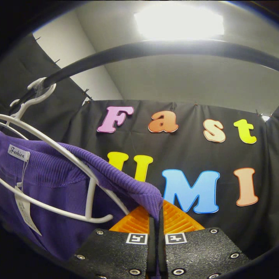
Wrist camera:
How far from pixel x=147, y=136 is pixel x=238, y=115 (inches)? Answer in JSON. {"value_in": 33.7}
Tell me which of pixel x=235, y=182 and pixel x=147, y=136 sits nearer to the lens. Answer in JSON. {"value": "pixel x=235, y=182"}
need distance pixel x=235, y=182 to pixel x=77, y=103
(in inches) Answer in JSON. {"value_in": 61.3}
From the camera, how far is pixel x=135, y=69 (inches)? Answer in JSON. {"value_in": 77.6}
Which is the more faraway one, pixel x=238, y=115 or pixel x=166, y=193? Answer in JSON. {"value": "pixel x=238, y=115"}
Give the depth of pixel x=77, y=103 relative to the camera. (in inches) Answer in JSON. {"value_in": 46.1}
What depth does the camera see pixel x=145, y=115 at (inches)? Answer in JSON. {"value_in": 40.1}
